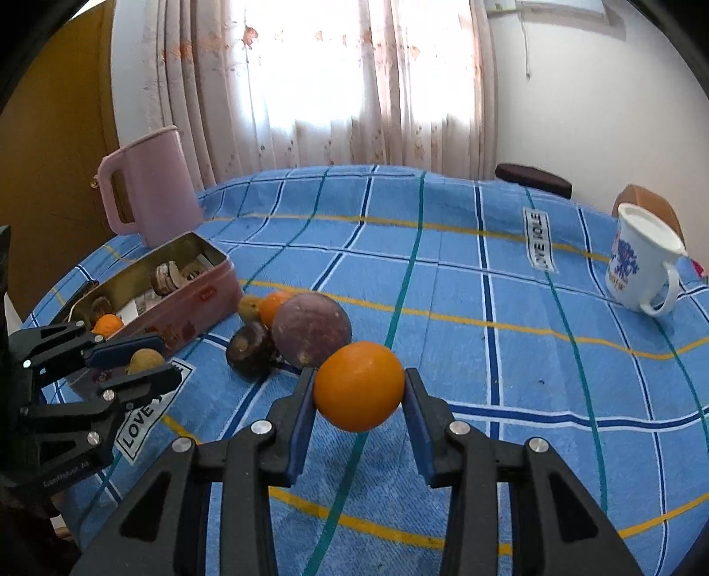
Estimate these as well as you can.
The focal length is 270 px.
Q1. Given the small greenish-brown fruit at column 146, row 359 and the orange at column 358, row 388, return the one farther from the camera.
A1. the small greenish-brown fruit

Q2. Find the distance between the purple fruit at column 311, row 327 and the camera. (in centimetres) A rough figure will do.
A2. roughly 15 centimetres

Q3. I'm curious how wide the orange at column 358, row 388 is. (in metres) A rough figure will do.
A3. roughly 0.04 metres

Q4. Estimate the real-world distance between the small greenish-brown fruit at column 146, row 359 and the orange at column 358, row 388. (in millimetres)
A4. roughly 125 millimetres

